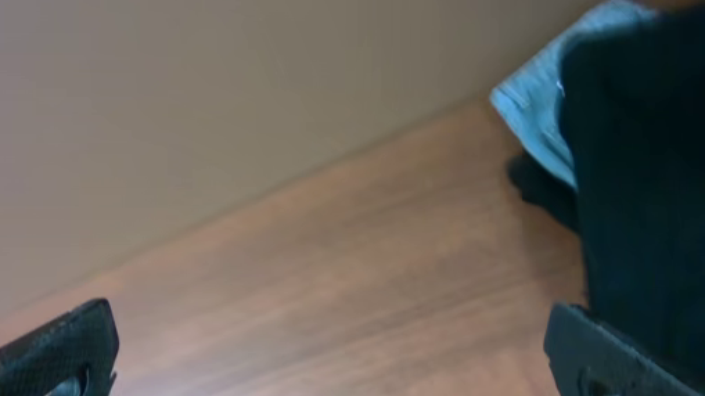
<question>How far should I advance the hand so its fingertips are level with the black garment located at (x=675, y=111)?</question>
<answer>Estimated 27.1 centimetres.</answer>
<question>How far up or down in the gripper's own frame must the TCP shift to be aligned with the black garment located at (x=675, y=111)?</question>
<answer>It's 4.2 centimetres down in the gripper's frame.</answer>
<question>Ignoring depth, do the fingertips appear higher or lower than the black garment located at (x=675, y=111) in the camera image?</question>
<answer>In the camera image, the fingertips appear lower than the black garment located at (x=675, y=111).</answer>
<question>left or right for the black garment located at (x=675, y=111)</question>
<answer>The black garment located at (x=675, y=111)? right.</answer>
